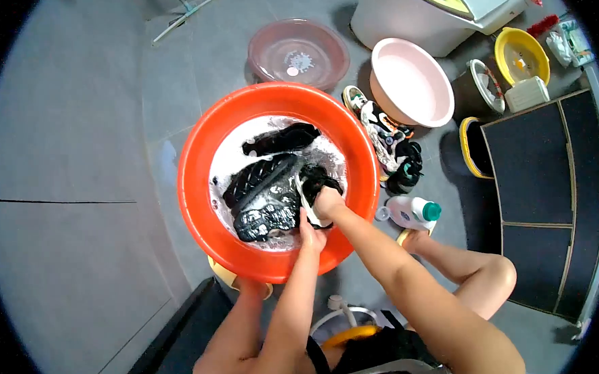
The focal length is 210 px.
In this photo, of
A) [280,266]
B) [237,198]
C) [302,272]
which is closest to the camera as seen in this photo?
[302,272]

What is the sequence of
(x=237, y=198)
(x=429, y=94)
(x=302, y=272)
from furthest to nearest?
(x=429, y=94) → (x=237, y=198) → (x=302, y=272)

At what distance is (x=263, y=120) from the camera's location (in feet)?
2.01

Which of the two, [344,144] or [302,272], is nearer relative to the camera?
[302,272]

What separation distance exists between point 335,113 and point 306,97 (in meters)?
0.09

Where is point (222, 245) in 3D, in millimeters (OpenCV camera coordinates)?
(-216, 163, 540)

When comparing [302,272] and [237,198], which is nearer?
[302,272]

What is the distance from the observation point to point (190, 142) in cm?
48.9

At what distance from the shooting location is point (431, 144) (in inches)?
29.89

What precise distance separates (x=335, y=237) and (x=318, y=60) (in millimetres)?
624

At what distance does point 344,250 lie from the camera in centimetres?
53.7

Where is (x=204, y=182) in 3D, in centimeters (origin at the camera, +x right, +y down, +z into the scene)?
(-28.0, -1.3, 57.0)

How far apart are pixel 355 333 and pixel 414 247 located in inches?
13.49

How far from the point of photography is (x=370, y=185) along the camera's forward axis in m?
0.54

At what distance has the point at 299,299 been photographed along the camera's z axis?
0.38m

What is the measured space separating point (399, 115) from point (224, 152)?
0.68 m

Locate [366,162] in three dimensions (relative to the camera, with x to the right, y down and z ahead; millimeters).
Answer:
(180, -65, 540)

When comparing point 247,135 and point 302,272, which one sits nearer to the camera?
point 302,272

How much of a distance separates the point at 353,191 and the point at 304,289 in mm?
315

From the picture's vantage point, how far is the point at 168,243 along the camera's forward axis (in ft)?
1.71

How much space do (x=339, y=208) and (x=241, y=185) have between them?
291mm

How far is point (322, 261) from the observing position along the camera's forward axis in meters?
0.50

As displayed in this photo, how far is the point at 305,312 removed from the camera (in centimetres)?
36.7
